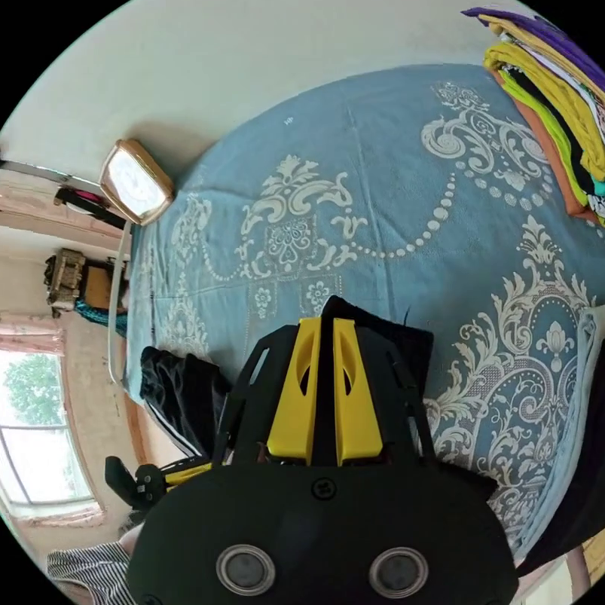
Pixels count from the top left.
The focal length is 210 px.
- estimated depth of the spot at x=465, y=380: 16.8 centimetres
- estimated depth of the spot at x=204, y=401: 36.2 centimetres
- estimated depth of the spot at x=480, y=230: 18.0 centimetres
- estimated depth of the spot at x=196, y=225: 48.9 centimetres
